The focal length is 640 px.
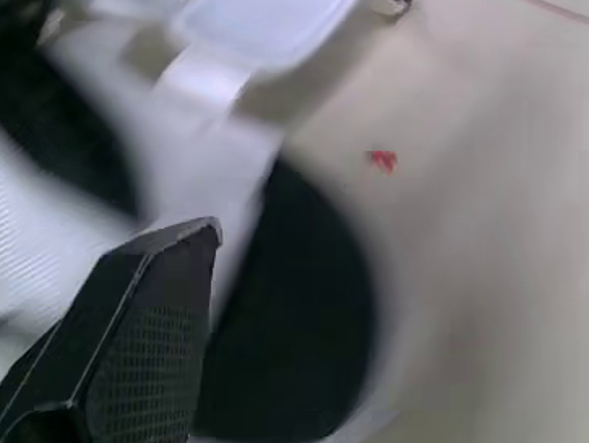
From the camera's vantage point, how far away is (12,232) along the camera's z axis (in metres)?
0.168

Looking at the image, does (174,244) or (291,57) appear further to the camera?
(291,57)

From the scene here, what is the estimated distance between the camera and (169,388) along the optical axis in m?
0.083

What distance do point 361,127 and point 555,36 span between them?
0.113 m

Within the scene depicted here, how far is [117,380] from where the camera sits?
0.229 ft

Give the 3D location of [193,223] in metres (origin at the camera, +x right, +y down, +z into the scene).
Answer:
(-0.016, 0.000, 0.106)

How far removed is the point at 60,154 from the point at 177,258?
9.7 cm

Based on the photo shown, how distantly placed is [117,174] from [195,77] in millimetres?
52

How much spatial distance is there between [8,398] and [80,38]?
17.0cm

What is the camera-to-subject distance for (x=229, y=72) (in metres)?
0.210

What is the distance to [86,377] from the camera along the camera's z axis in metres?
0.065

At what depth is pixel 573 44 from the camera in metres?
0.291

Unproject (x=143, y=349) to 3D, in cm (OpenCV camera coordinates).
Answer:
(-1.7, 1.5, 7.6)

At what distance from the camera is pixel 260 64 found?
0.690ft

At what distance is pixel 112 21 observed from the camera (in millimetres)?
226

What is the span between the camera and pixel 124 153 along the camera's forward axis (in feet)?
0.588

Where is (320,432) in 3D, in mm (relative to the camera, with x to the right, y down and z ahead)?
(7, 54, 167)

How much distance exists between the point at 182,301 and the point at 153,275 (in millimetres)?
11
